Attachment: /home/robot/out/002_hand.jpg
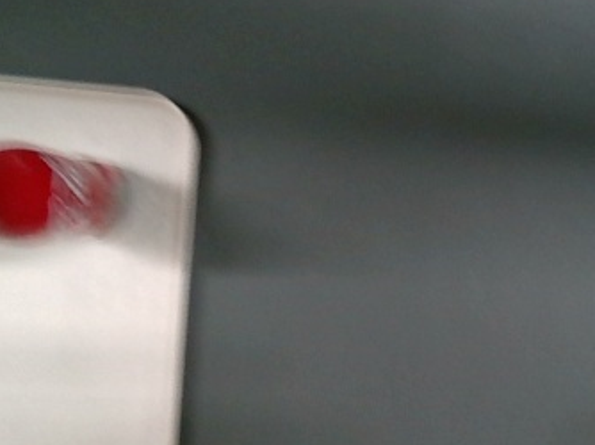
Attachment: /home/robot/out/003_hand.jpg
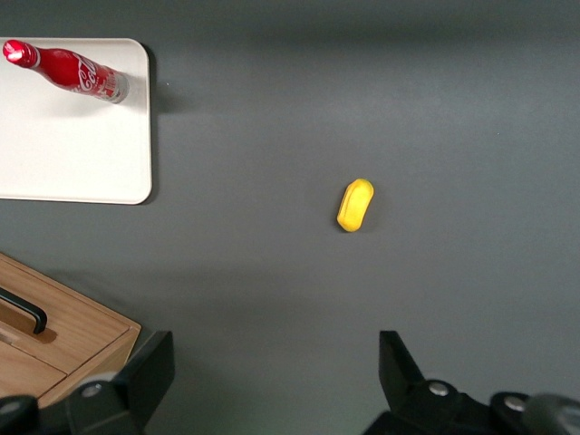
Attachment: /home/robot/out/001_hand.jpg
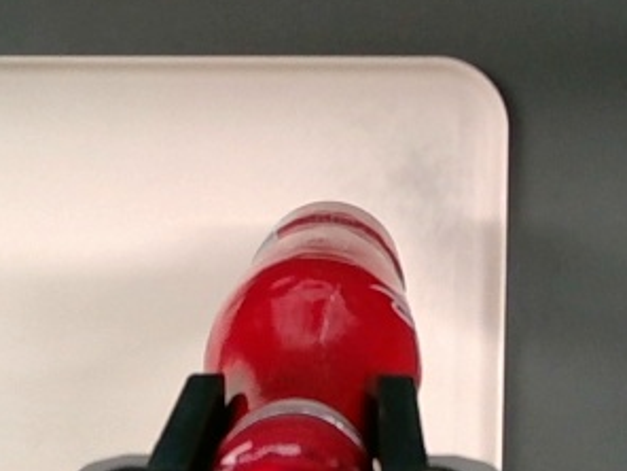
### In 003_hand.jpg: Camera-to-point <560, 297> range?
22.7 inches

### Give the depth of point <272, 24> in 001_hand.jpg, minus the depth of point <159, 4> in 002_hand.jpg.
-3.0 inches

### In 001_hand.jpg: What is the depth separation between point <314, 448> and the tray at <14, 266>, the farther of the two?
12.6 inches

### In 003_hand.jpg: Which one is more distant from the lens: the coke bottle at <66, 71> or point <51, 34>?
point <51, 34>

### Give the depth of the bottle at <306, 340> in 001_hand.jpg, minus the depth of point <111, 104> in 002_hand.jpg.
-12.9 inches

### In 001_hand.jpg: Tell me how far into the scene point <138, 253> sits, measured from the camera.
16.9 inches

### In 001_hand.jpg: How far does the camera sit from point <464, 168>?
15.9 inches

